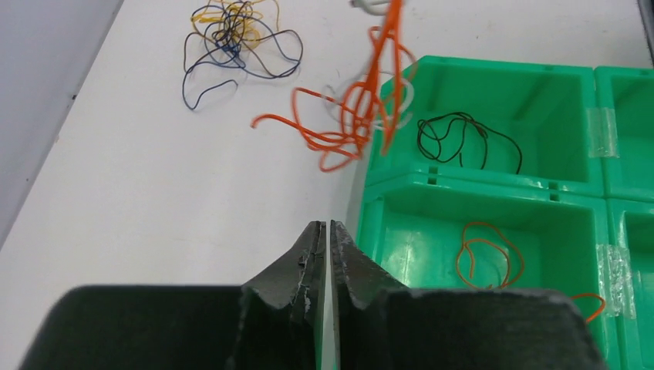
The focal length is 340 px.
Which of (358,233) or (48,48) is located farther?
(48,48)

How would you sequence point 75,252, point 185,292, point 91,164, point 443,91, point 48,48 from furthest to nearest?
point 48,48 > point 91,164 > point 75,252 > point 443,91 > point 185,292

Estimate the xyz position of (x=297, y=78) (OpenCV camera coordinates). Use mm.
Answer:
(-43, -135, 413)

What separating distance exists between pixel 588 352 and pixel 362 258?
70mm

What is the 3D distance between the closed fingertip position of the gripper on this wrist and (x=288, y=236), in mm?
197

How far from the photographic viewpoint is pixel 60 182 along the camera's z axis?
39.8 cm

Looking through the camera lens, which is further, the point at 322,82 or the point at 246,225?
the point at 322,82

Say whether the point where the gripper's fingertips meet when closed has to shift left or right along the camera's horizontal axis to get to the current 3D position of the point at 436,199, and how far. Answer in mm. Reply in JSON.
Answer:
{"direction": "right", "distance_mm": 89}

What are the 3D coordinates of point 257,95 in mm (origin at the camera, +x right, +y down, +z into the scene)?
(-92, -114, 411)

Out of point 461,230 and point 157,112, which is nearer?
point 461,230

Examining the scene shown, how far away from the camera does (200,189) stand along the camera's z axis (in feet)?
1.218

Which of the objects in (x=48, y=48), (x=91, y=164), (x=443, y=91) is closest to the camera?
(x=443, y=91)

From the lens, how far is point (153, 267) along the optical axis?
1.129ft

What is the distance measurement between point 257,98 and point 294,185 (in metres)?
0.128

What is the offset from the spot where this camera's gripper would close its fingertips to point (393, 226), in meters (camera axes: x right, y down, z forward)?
(0.062, 0.019, 0.177)

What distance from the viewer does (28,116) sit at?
417mm

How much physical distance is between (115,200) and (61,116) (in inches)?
6.69

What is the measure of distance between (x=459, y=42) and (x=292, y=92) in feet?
0.696

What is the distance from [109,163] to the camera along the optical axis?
1.311 feet

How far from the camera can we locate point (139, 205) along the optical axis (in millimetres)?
373

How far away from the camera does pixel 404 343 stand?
0.099 ft

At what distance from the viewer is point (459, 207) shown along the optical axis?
0.287 metres

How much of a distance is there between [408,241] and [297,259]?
9.45 inches

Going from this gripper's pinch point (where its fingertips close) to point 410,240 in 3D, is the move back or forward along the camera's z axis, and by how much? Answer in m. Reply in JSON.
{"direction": "forward", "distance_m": 0.171}

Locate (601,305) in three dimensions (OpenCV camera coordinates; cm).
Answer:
(17.3, 7.5, 21.1)

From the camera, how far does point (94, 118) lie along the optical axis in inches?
16.90

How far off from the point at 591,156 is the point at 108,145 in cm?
50.1
